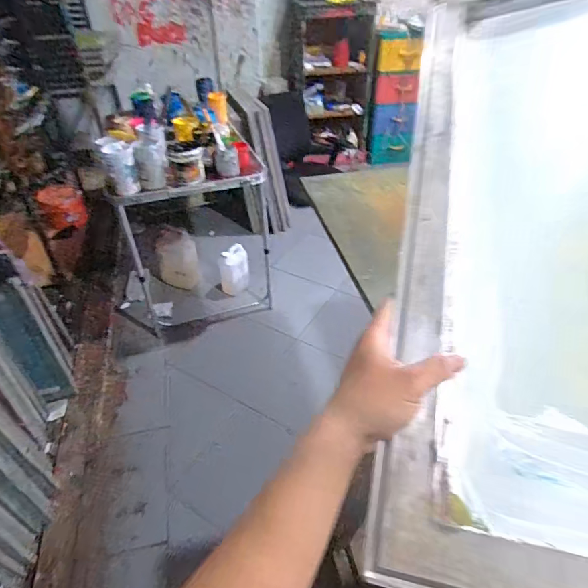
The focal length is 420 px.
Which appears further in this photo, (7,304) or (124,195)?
(124,195)

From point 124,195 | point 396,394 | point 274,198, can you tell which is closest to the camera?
point 396,394

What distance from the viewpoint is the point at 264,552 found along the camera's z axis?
26.9cm

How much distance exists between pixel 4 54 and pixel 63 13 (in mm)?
989

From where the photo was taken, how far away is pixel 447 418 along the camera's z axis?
30.8 cm

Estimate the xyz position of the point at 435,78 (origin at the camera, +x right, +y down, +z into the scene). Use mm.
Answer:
(162, -247, 485)

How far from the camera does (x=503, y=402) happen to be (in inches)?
11.88

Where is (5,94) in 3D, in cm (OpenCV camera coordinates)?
(-97.5, -67.6, 143.6)

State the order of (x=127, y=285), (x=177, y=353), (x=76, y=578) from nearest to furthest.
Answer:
(x=76, y=578) < (x=177, y=353) < (x=127, y=285)

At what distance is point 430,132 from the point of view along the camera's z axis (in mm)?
440

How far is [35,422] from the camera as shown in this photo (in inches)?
54.06

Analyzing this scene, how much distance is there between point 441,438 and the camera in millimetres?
303

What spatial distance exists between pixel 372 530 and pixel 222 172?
151.8cm

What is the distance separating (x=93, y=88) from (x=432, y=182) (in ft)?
8.369

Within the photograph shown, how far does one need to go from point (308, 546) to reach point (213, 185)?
144.6 centimetres

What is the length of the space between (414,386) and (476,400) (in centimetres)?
6.0

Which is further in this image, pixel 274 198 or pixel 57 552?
pixel 274 198

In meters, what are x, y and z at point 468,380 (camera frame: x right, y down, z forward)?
(0.129, 0.064, 0.315)

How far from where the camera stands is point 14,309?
1.359m

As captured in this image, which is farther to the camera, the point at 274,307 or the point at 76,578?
the point at 274,307

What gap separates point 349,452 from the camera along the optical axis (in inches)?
11.14

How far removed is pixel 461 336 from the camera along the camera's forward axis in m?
0.340

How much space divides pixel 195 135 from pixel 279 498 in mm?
1537
